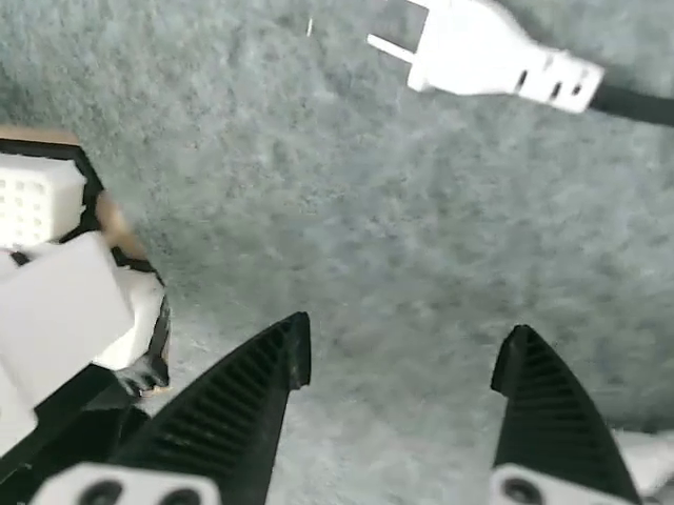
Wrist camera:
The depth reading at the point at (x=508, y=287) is 146 mm.
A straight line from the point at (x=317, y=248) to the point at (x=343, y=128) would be 44 mm long.
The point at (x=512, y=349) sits 115 mm from the camera.
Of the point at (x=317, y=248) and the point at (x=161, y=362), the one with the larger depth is the point at (x=161, y=362).
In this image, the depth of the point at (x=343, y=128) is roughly 142 mm.
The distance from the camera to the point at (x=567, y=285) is 139 mm.
